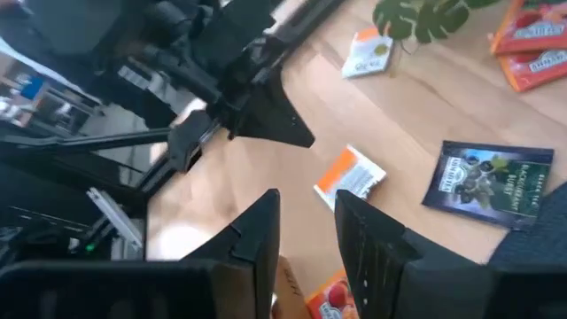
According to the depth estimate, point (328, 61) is 437 mm from the camera.
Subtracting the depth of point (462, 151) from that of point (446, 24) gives 50 mm.
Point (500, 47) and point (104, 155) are 671 mm apart.
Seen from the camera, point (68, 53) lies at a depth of 177 mm.
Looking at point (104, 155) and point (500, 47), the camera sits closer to point (500, 47).
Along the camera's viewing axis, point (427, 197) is 252 mm out.
